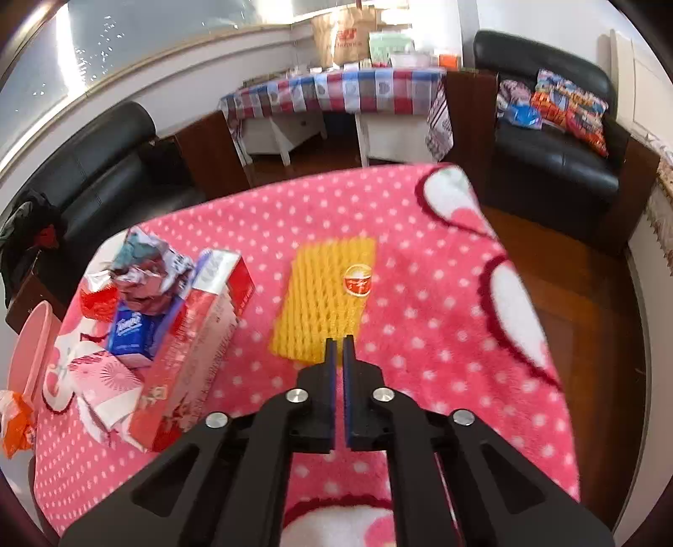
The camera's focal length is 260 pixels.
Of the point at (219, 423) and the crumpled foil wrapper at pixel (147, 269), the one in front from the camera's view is the point at (219, 423).
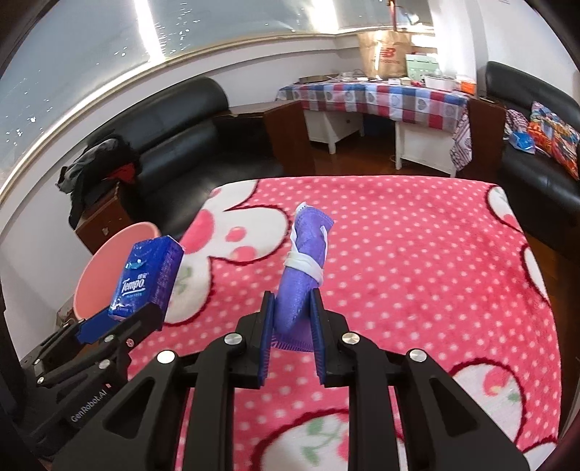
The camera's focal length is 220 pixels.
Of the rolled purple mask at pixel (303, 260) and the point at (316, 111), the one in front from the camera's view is the rolled purple mask at pixel (303, 260).
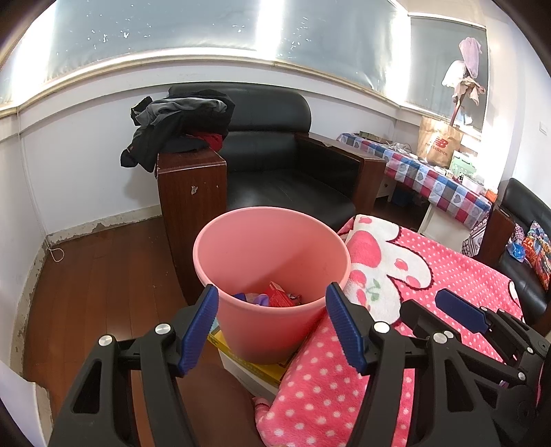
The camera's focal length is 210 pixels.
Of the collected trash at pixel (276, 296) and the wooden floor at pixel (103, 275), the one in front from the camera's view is the collected trash.
